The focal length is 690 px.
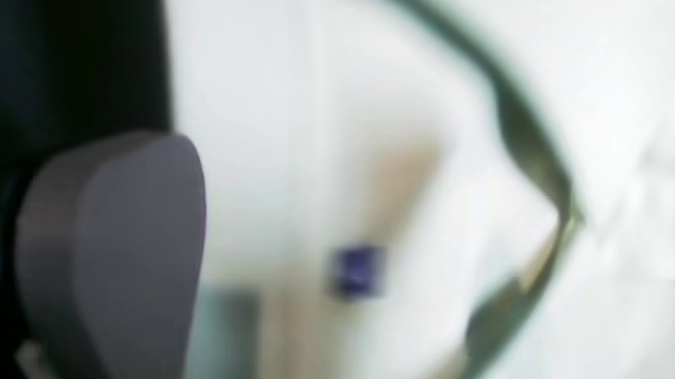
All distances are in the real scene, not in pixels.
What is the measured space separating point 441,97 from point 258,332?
0.088 metres

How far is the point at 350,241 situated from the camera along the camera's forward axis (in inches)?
8.08

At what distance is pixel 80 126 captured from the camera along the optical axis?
0.717ft

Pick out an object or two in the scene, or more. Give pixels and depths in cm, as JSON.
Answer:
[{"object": "T-shirt", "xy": [640, 108], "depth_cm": 20.9}, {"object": "small blue neck label", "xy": [357, 270], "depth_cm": 20.3}]

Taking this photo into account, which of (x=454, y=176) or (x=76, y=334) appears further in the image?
(x=454, y=176)

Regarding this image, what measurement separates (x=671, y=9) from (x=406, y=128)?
95mm

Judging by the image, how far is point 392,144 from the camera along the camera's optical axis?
206 mm

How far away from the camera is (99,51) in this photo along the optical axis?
8.56 inches

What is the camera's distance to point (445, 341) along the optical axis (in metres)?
0.202

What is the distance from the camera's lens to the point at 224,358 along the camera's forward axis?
209 millimetres

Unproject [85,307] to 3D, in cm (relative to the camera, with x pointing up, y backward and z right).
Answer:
(-1.2, -7.1, -2.4)

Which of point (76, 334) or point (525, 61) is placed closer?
point (76, 334)

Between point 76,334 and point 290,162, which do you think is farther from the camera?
point 290,162

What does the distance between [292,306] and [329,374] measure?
2.3 cm

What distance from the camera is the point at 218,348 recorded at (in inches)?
8.21

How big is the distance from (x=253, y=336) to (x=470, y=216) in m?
0.074

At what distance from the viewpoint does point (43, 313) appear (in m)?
0.070

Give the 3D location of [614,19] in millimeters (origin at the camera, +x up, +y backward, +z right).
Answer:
(53, -211, 87)
